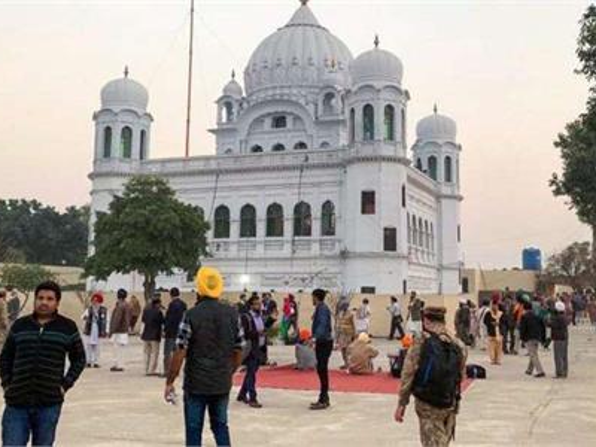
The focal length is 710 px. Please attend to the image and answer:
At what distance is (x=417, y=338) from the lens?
18.1ft

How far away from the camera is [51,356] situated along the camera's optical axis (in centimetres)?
547

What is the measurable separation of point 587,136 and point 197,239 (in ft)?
65.0

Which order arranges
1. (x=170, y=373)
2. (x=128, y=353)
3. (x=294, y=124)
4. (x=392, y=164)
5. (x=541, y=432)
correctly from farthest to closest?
(x=294, y=124), (x=392, y=164), (x=128, y=353), (x=541, y=432), (x=170, y=373)

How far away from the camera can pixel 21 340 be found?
5.48 metres

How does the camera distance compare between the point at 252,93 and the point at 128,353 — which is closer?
the point at 128,353

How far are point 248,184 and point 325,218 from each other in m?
5.39

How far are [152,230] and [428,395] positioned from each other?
2841 centimetres

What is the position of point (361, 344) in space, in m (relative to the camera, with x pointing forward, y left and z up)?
(14.98, -1.34, -2.58)

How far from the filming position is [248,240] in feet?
140

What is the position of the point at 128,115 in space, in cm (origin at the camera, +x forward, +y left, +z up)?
(4674, 1086, 697)

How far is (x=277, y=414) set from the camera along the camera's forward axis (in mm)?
9890

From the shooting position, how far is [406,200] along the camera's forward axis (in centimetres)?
4113

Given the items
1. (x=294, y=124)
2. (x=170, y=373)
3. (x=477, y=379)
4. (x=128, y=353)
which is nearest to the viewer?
(x=170, y=373)

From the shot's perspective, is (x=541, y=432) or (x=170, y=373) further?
(x=541, y=432)

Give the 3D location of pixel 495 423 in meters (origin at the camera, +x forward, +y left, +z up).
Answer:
(9.07, -2.57, -2.62)

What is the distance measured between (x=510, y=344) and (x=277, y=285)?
828 inches

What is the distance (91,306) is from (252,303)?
5.55m

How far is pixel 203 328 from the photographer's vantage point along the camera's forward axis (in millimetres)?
6166

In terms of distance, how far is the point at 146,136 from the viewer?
47729 millimetres

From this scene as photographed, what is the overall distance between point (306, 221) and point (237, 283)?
544 cm

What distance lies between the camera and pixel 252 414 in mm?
9870

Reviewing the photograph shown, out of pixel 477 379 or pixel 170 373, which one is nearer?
pixel 170 373
